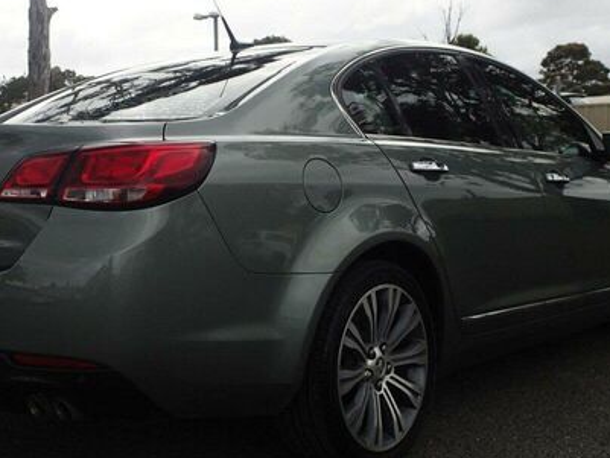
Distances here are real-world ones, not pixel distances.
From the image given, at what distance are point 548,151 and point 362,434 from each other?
70.8 inches

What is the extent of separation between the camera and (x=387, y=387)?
309 cm

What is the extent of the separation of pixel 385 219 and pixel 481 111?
1037 mm

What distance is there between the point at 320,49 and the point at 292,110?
0.47 m

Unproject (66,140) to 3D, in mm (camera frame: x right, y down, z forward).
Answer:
(-683, -252, 2555)

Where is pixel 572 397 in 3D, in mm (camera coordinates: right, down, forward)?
(1130, 713, 3898)

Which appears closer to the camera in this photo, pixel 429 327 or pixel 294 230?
pixel 294 230

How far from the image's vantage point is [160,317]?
2.46m

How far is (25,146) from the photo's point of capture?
259cm

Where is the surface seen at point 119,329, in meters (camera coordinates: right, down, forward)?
(-0.50, 0.27, 2.41)

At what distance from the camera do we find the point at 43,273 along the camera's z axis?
2.44 metres

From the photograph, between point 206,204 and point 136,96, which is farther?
point 136,96

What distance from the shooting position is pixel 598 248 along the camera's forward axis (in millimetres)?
4270

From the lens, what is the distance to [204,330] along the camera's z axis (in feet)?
8.33

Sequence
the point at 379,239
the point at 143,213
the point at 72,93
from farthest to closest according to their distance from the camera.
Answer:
the point at 72,93, the point at 379,239, the point at 143,213

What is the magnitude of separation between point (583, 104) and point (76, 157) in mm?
18332

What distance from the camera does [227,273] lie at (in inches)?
101

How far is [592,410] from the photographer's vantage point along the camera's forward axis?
3.72 metres

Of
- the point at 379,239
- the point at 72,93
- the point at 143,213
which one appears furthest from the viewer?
the point at 72,93

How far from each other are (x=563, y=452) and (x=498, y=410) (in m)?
0.52

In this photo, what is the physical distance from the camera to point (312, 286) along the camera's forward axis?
2.73 m

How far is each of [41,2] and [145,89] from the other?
55.0 feet

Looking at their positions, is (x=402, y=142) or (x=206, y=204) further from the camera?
(x=402, y=142)
